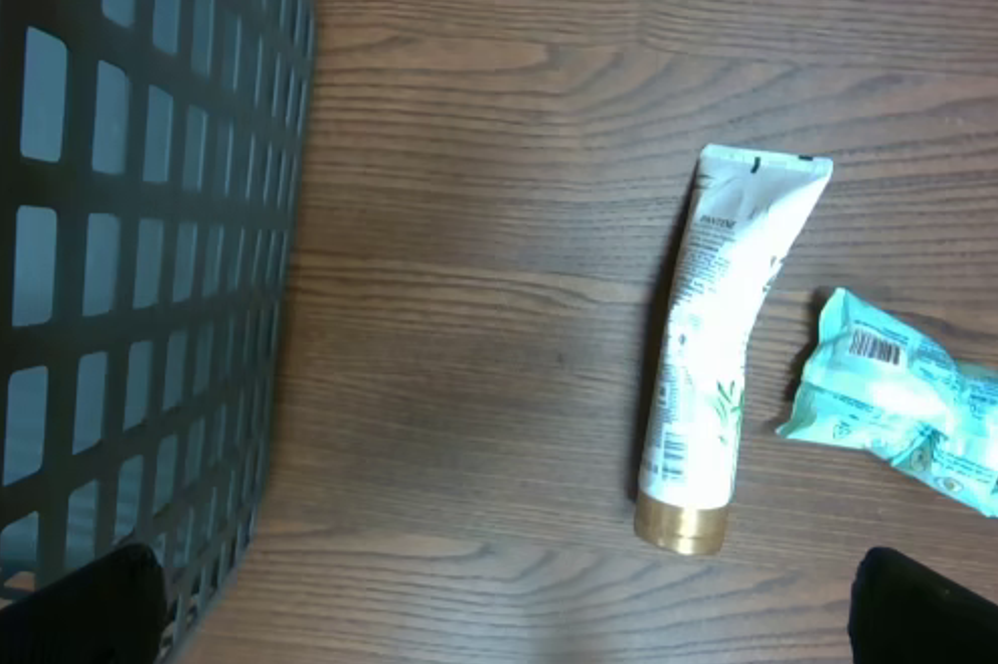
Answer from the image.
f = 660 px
- How far am I from the teal packet, measured at the fingertips?
A) 306 mm
B) 573 mm
- A
- Where do I need to move, side to side and up and down, to be pointing at the grey basket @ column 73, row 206?
A) left: 96 mm, down: 37 mm
B) right: 96 mm, up: 37 mm
C) left: 96 mm, up: 37 mm
D) right: 96 mm, down: 37 mm
- C
- Report fingertip-to-white tube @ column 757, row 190 range.
A) 272 mm
B) 450 mm
C) 745 mm
D) 1233 mm
- A
- Moving forward 50 mm along where it's aimed, does the hand stay short of the grey basket?
A) Yes
B) No
- A
